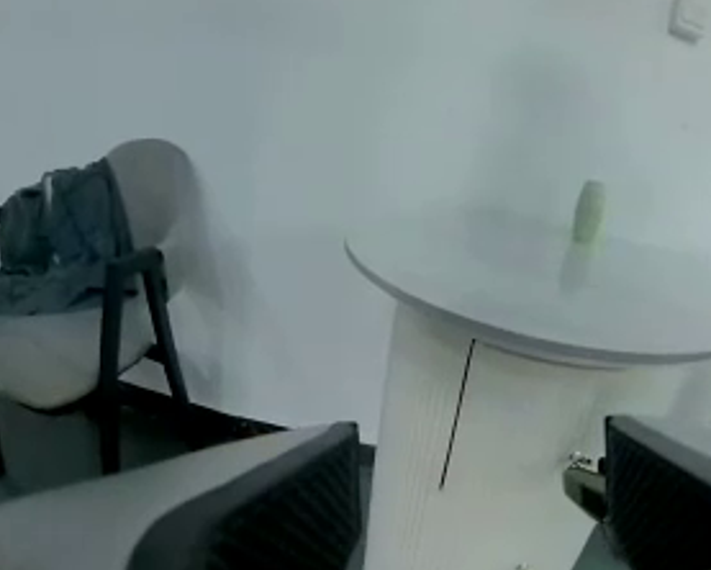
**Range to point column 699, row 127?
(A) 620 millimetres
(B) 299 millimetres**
(A) 620 millimetres

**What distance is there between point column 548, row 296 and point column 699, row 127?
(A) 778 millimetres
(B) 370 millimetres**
(A) 778 millimetres

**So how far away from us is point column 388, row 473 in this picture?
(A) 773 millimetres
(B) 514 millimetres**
(B) 514 millimetres

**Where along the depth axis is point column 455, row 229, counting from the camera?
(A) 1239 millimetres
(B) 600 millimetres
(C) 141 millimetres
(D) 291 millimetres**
(B) 600 millimetres

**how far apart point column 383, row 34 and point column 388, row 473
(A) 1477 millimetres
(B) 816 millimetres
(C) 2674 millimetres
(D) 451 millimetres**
(B) 816 millimetres

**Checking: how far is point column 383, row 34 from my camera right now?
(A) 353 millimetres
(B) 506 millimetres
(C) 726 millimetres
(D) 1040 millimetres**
(C) 726 millimetres

